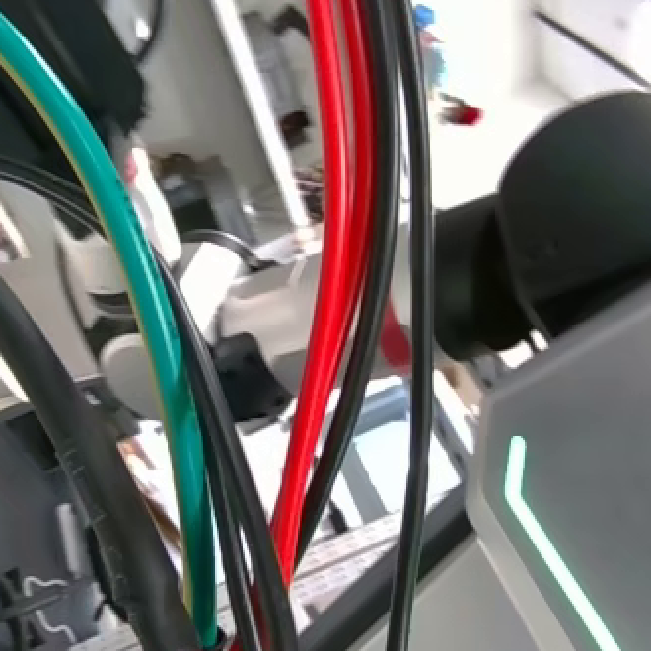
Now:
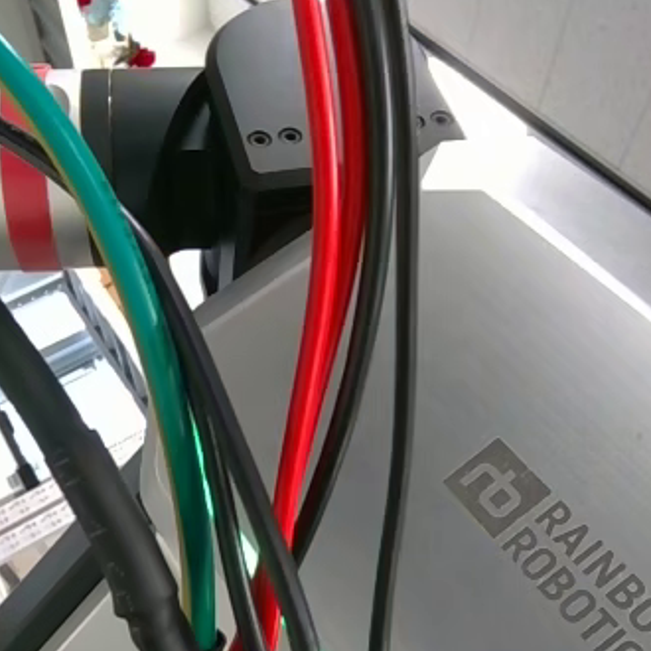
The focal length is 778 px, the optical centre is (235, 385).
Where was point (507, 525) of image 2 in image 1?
out of view
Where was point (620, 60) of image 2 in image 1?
out of view
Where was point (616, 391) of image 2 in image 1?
out of view
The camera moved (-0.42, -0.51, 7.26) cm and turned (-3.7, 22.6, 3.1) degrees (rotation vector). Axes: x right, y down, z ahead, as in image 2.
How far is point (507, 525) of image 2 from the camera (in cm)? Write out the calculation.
Match in image 1: out of view, so can't triangulate
Depth ≈ 16.7 cm
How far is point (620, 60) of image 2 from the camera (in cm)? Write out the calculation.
Match in image 1: out of view, so can't triangulate
Depth ≈ 210.7 cm
